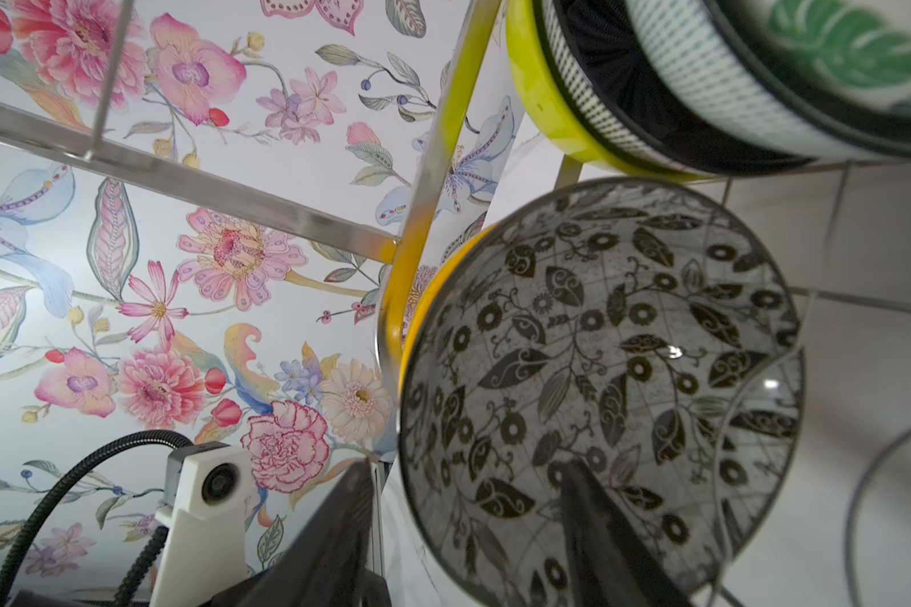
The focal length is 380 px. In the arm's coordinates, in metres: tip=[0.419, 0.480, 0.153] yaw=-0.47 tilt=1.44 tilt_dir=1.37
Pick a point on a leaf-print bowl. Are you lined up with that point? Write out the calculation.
Leaf-print bowl: pixel (603, 320)
Going straight down, the gripper lands at: (688, 524)
Error right in the picture ≈ 0.012 m (measured parallel to the ground, though from here the point appears left of the landing spot)
Error up in the picture ≈ 0.059 m
Picture right, in the arm's axes = (cos(yaw), sin(yaw)) = (cos(-0.47), sin(-0.47)) = (0.892, -0.453)
Picture up, in the arm's axes = (-sin(yaw), cos(yaw)) = (0.453, 0.892)
Move = error right × picture right + error up × picture up = 0.012 × (0.892, -0.453) + 0.059 × (0.453, 0.892) = (0.037, 0.047) m
Goal = tip + move = (0.419, 0.480) + (0.037, 0.047) = (0.456, 0.527) m
Length of the move = √(0.037² + 0.047²) = 0.060 m
Lined up (within 0.02 m)? 0.060 ≥ 0.02, so no
